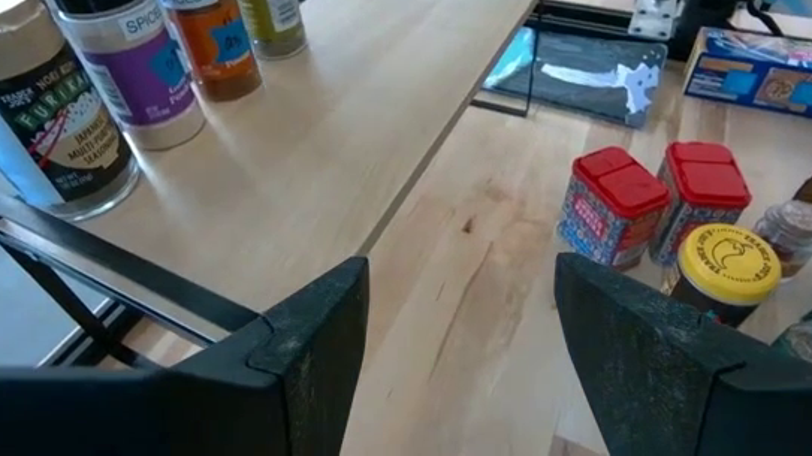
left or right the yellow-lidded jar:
Right
